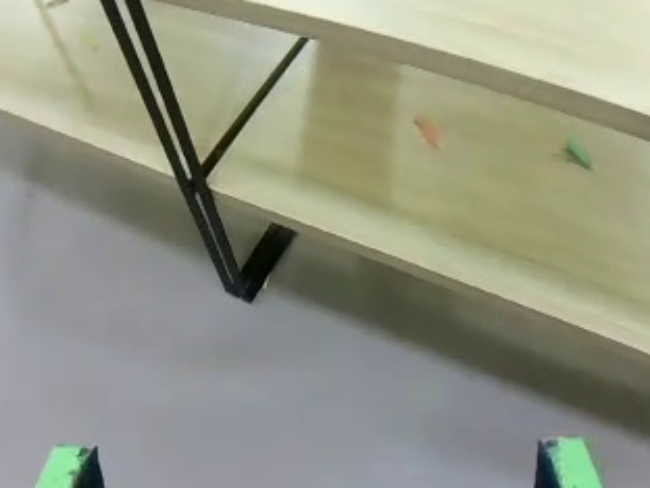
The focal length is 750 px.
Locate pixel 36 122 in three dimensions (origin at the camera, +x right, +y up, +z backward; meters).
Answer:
(-0.233, 0.100, -0.574)

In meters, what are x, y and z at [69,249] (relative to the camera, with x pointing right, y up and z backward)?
(-0.248, -0.005, -0.702)

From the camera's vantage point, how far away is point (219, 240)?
569 mm

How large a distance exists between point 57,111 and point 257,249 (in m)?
0.22

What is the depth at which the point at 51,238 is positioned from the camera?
28.05 inches

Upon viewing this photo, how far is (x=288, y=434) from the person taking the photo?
1.908ft

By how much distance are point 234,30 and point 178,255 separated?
0.696 feet

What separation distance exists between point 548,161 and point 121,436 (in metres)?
0.40

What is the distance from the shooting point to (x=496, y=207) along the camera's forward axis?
48.0 cm

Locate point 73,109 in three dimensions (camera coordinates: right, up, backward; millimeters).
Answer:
(-202, 109, -577)

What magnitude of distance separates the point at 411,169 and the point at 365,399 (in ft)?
0.64

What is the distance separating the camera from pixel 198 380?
0.61m

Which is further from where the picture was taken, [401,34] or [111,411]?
[111,411]

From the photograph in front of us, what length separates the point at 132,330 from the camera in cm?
64.7

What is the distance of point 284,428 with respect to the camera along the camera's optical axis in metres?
0.58

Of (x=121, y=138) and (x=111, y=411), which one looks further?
(x=111, y=411)

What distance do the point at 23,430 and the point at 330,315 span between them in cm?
28.6

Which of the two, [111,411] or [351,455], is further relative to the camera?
[111,411]

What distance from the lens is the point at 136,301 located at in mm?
663

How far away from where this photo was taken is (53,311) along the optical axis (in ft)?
2.19

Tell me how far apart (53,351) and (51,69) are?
0.25m

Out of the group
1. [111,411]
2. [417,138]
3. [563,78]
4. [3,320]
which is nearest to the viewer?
[563,78]

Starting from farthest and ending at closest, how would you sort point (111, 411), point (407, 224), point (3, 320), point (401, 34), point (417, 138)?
point (3, 320)
point (111, 411)
point (417, 138)
point (407, 224)
point (401, 34)
